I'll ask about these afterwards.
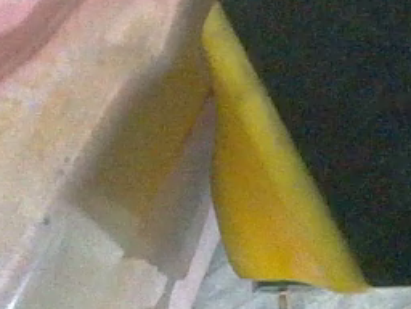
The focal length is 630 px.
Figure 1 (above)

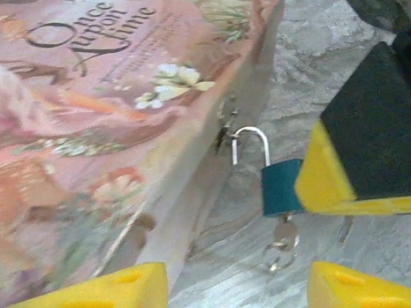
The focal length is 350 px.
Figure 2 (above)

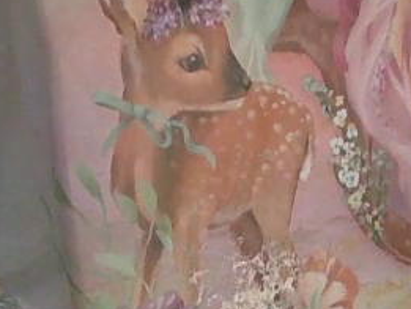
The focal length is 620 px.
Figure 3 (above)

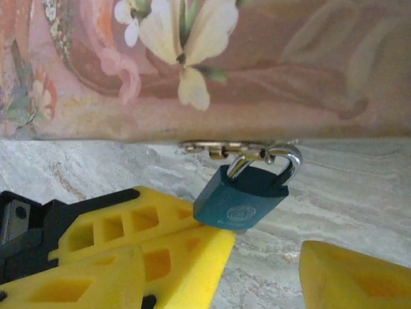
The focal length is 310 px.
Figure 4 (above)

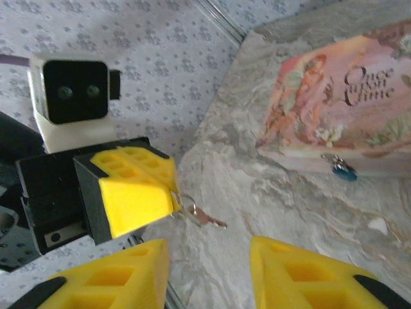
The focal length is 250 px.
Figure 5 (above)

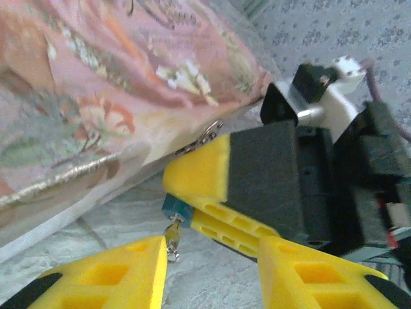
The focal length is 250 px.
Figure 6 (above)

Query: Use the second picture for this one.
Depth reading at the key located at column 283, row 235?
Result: About 166 millimeters
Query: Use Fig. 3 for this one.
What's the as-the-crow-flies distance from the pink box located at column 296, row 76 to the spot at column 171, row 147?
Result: About 33 millimeters
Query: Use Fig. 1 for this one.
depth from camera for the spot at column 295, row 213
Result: About 62 millimeters
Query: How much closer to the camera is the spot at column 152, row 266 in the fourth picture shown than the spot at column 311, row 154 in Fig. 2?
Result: 23 millimeters
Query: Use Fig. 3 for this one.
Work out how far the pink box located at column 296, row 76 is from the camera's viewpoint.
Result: About 133 millimeters
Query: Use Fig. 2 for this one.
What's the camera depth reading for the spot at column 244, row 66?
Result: About 182 millimeters
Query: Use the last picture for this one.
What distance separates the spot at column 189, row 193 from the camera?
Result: About 115 millimeters
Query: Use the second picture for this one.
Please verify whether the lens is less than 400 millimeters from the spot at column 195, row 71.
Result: Yep
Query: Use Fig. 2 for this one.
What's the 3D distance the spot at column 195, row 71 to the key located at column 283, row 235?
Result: About 91 millimeters
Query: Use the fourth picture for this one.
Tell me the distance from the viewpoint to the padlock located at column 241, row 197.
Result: About 97 millimeters
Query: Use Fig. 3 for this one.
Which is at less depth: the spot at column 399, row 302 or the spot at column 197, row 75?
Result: The spot at column 197, row 75
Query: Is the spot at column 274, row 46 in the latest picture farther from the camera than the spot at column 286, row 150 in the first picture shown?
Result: Yep
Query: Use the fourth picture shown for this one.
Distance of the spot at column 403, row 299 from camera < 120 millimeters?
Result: Yep
